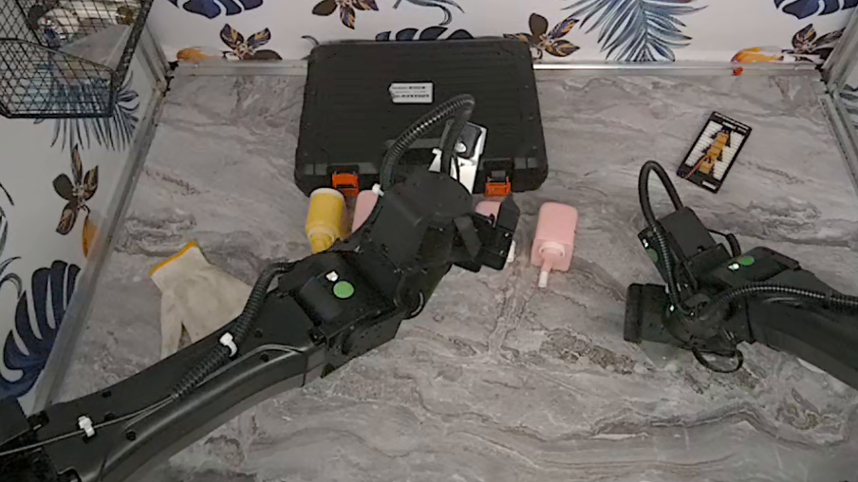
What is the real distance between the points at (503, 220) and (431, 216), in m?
0.16
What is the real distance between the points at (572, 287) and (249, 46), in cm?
71.3
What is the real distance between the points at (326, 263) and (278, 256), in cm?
47.4
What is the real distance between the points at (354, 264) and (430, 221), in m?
0.09
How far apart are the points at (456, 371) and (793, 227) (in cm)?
54.1
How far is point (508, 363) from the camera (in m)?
0.91
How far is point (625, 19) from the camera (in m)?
1.21
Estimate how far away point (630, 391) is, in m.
0.89
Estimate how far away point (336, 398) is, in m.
0.88
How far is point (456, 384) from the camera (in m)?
0.89
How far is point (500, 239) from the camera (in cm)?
69.1
